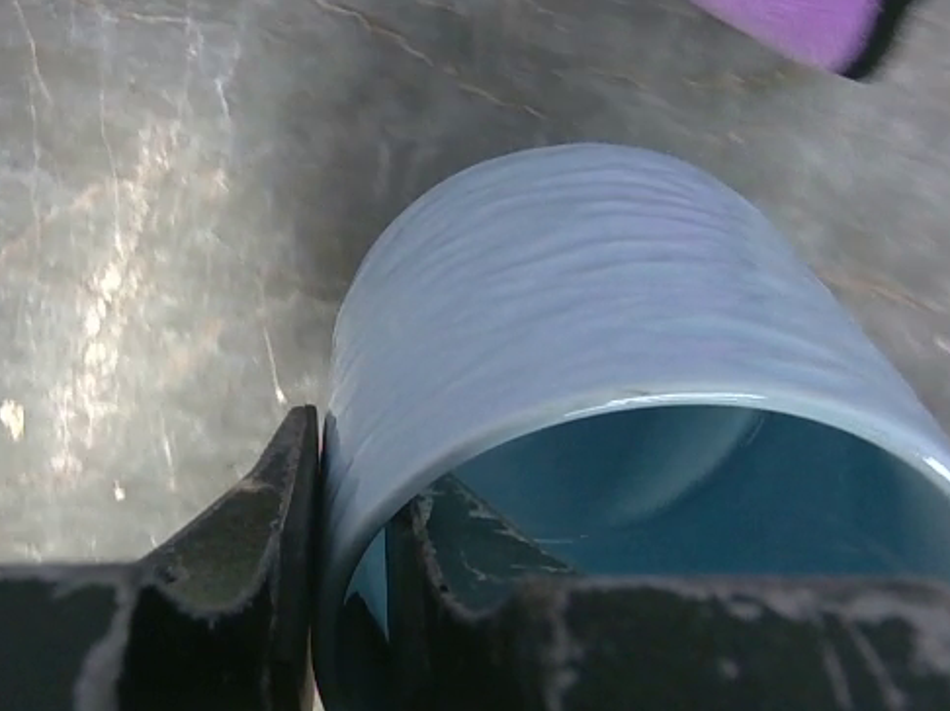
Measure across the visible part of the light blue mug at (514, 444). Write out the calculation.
Real size ≈ 7.8 cm
Edge pixels: (326, 506), (861, 332)
Apparent size = √((861 − 326)² + (506 − 332)²) = 563 px
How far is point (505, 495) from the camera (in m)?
0.162
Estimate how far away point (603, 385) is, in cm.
8.2
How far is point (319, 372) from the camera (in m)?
0.206
